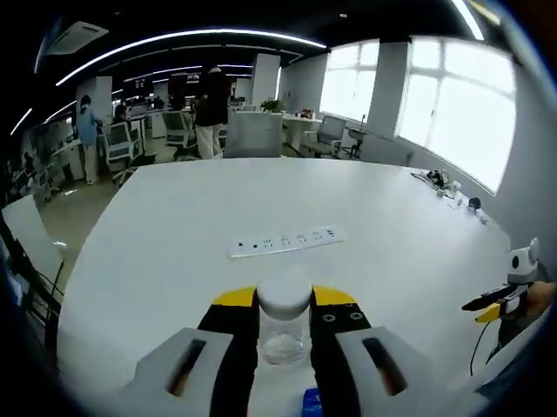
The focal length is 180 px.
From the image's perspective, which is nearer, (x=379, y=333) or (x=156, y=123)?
(x=379, y=333)

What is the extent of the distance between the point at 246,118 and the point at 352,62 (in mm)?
3065

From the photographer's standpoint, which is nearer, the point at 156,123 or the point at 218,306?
the point at 218,306

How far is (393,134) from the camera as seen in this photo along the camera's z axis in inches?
87.79

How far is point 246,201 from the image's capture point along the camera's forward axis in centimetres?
54.8

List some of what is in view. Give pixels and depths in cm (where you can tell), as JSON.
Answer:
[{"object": "white table", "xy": [174, 261], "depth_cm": 32.2}, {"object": "white power strip", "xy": [288, 241], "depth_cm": 42.2}, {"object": "small clear bottle", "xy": [283, 335]}]

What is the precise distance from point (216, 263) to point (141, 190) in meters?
0.461

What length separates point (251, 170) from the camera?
748mm

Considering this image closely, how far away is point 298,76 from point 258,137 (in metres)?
4.779

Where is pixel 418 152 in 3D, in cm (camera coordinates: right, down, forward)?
(180.1, -73.4, 191.8)

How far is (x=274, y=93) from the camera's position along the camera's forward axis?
16.180 ft

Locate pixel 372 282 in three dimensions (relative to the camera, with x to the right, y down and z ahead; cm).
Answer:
(18.7, 16.2, 33.7)

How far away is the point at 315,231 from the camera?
0.465 metres

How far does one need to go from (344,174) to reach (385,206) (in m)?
0.285

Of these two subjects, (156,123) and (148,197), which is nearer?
(148,197)

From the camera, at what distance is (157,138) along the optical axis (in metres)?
3.975

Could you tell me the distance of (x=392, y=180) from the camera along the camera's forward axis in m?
0.917

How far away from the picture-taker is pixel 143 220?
0.403m
